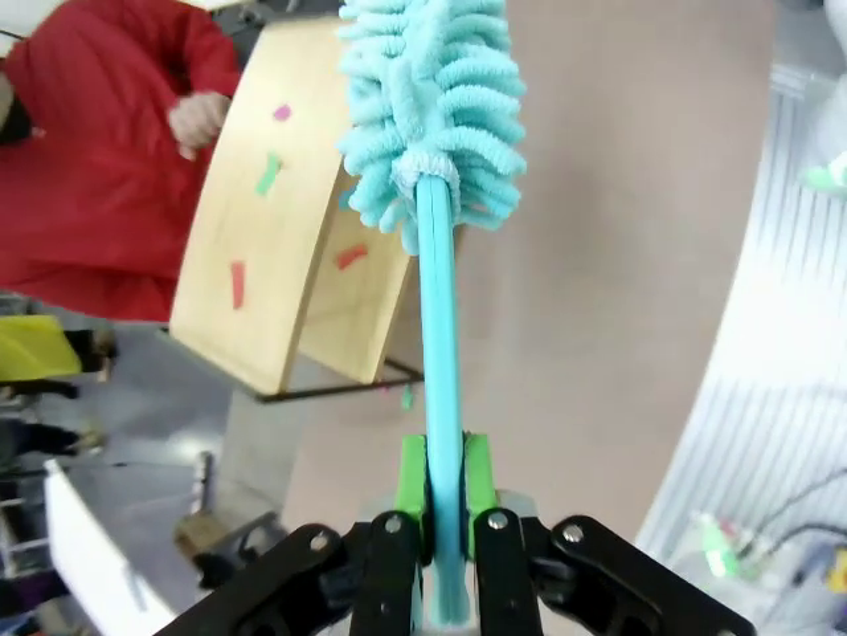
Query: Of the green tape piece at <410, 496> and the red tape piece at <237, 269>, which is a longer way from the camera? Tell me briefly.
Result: Looks like the red tape piece.
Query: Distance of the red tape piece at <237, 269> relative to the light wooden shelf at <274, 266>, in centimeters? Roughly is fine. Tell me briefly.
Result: Around 6 centimeters.
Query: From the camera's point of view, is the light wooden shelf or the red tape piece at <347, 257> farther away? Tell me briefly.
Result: That would be the red tape piece.
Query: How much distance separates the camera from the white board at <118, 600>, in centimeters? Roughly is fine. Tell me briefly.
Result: Maybe 125 centimeters.
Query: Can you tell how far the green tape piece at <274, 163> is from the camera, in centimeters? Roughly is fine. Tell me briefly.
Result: Maybe 46 centimeters.
